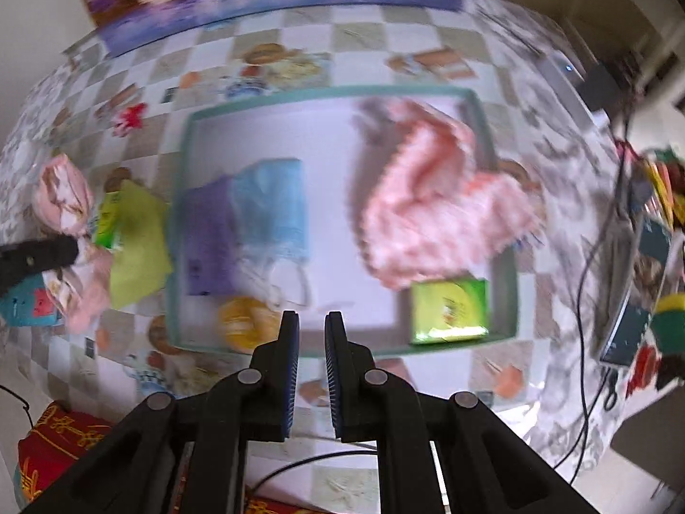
[request] Need to know how long the purple packet is before moving on. In mm, please.
[reply] About 97mm.
[request] Tell me the distance from the camera to the pink fluffy cloth at (434, 219). In mm, please.
[reply] About 218mm.
